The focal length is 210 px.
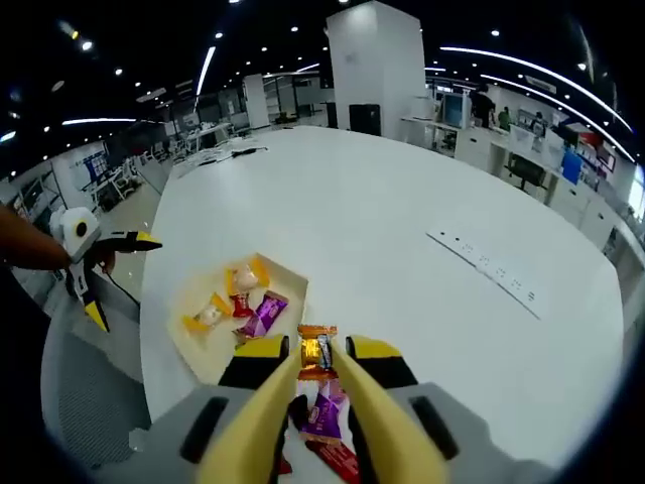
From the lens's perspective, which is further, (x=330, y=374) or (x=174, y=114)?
(x=174, y=114)

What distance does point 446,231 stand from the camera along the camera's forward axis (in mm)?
393

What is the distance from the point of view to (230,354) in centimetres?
23.6

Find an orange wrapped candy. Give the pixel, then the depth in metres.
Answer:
[317,352], 0.110 metres

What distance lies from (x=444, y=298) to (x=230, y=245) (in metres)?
0.41

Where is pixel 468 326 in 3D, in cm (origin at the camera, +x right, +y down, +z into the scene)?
(21.1, 11.6, 23.0)

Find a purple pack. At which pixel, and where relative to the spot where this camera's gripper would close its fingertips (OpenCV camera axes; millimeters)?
(326, 413), offset (-5, 115, 35)

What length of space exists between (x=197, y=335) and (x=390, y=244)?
0.36m

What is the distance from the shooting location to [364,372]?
0.07 metres

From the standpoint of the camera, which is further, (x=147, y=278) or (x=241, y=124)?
(x=241, y=124)

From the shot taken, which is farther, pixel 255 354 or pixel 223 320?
pixel 223 320

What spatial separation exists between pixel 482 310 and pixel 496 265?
0.398 ft

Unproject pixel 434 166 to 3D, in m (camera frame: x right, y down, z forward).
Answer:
(0.443, -0.297, 0.690)

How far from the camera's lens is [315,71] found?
192.49 inches

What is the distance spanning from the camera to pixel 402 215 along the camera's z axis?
1.481 ft

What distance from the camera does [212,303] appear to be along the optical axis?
28.7cm

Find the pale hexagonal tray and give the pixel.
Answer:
[286, 274]

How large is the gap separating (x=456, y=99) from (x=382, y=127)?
1.13m

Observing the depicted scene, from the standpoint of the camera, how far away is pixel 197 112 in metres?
4.45

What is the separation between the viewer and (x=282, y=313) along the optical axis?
28.3 cm
